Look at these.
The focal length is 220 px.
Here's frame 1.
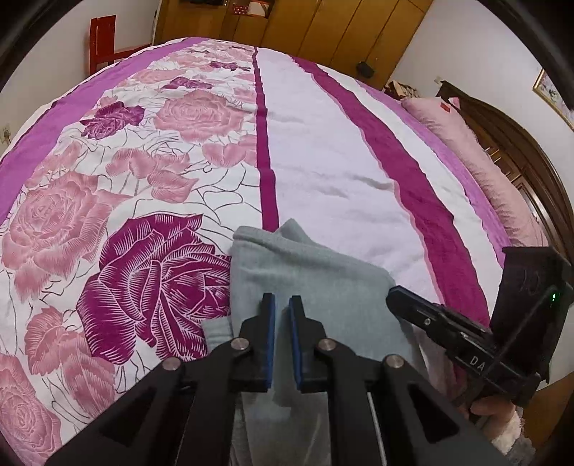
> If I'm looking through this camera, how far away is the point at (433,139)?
32.3 inches
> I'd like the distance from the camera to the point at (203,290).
5.2 inches
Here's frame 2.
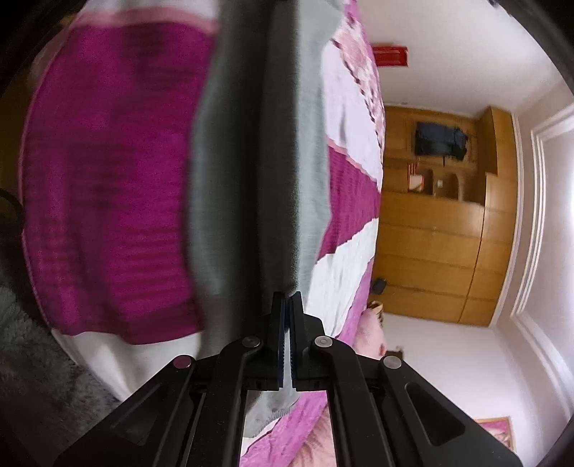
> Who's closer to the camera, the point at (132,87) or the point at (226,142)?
The point at (132,87)
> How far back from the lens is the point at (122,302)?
3.0 inches
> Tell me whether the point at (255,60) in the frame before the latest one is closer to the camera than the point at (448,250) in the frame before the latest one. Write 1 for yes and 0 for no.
0
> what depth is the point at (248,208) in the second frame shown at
5.3 inches
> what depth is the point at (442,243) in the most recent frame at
90.8 inches
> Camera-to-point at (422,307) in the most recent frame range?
99.1 inches
